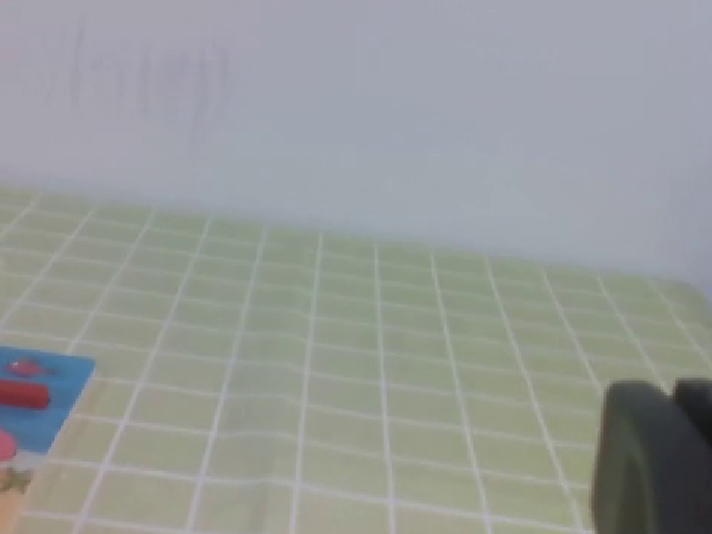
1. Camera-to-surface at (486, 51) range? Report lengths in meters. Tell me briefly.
Around 0.713m.
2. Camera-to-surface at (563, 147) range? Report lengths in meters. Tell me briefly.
Around 0.741m.
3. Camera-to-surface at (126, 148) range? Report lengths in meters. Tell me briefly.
Around 0.754m.
